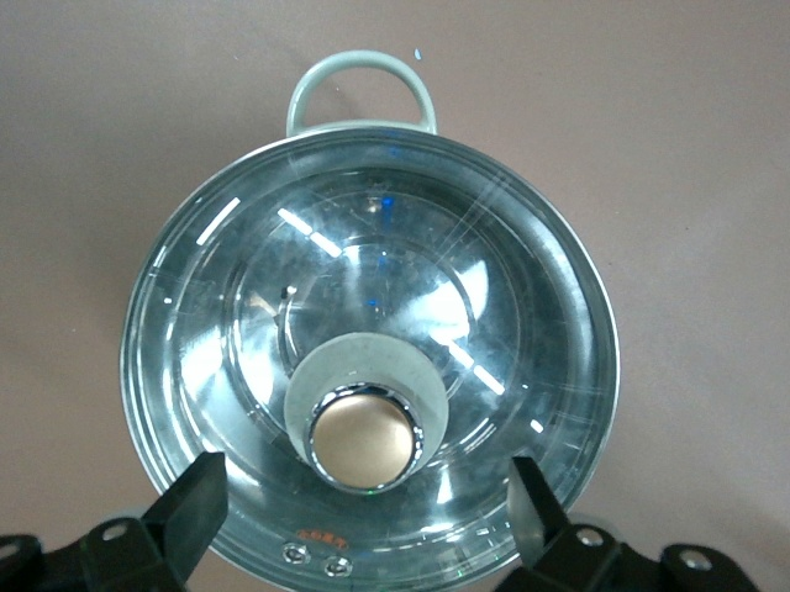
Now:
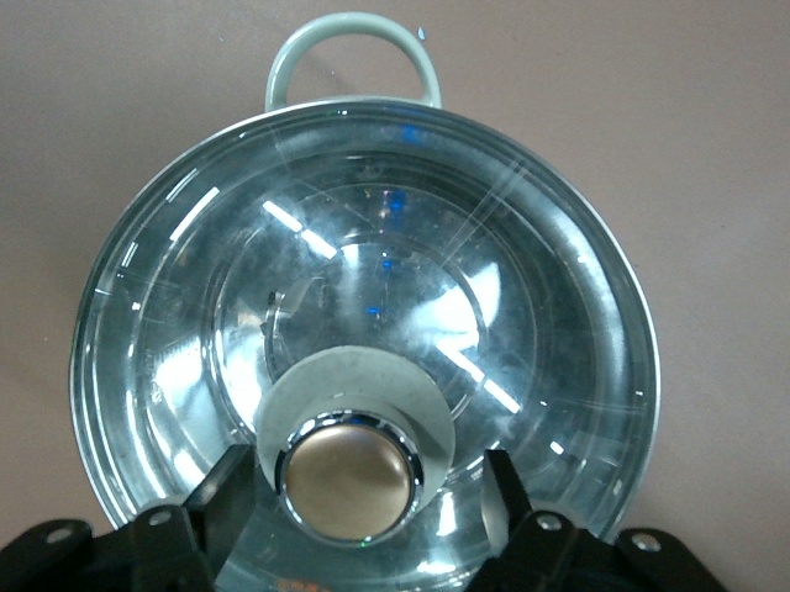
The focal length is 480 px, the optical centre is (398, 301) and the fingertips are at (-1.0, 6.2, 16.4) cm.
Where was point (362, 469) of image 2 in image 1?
[374, 430]
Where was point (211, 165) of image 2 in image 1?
[241, 180]
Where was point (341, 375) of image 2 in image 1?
[354, 356]
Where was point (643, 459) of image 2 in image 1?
[605, 428]
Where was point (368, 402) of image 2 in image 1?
[378, 377]
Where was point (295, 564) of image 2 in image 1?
[312, 519]
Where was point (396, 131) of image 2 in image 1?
[398, 152]
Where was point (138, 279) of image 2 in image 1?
[170, 278]
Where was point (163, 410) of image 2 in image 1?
[187, 393]
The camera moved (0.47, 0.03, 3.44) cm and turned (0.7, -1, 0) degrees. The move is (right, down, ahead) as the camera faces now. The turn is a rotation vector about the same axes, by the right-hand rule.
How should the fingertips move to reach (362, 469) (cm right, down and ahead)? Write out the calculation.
In image 1: (374, 430)
Lens distortion: small
With the camera's turn undone = (374, 430) rotated by (-0.7, 1, 0) degrees = (382, 436)
Disparity in y = 436 - 469 = -33 px
Pixels from centre = 436 - 301 = 135 px
Depth = (focal length * move down - pixels from centre * move ahead) / disparity = (480 * 0.03 - 135 * 3.44) / (-33) = (14.4 - 464.4) / (-33) = -450 / (-33) = 13.6 cm
Right of the camera = (x - centre x) * depth / focal length = (362 - 398) * 13.6 / 480 = -1.0 cm
Down from the camera = (y - centre y) * depth / focal length = (469 - 301) * 13.6 / 480 = 4.8 cm
Offset = (right, down, depth) - fingertips = (-1.0, 4.8, 13.6) - (-1.0, 6.2, 16.4) = (0.0, -1.4, -2.8) cm
Between the fingers? maybe
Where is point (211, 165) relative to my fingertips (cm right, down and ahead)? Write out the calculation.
In image 1: (241, 180)
Lens distortion: small
With the camera's turn undone = (241, 180) rotated by (-0.7, 1, 0) degrees = (251, 187)
Disparity in x = 251 - 211 = 40 px
Pixels from centre = 251 - 398 = -147 px
Depth = (focal length * move right - pixels from centre * move ahead) / disparity = (480 * 0.47 - (-147) * 3.44) / 40 = (225.6 - (-505.68)) / 40 = 731.28 / 40 = 18.3 cm
Right of the camera = (x - centre x) * depth / focal length = (211 - 398) * 18.3 / 480 = -7.1 cm
Down from the camera = (y - centre y) * depth / focal length = (165 - 301) * 18.3 / 480 = -5.2 cm
Offset = (right, down, depth) - fingertips = (-7.1, -5.2, 18.3) - (-1.0, 6.2, 16.4) = (-6.1, -11.4, 1.9) cm
Between the fingers? no
